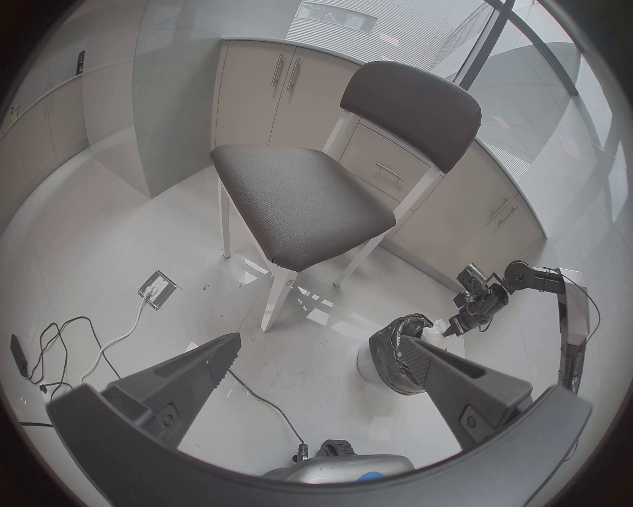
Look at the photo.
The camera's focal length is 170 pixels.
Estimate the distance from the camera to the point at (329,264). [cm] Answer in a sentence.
The point at (329,264) has a depth from the camera of 84.1 cm.

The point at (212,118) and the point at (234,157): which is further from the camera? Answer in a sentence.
Between the point at (234,157) and the point at (212,118), the one that lies farther from the camera is the point at (212,118).

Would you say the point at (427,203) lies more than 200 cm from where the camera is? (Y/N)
N

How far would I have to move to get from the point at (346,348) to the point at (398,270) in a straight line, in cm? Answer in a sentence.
distance from the point at (346,348) to the point at (398,270) is roughly 61.8 cm

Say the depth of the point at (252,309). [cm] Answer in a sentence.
In camera coordinates, the point at (252,309) has a depth of 58.0 cm.

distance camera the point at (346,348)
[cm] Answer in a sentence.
In this image, the depth of the point at (346,348) is roughly 60.9 cm.

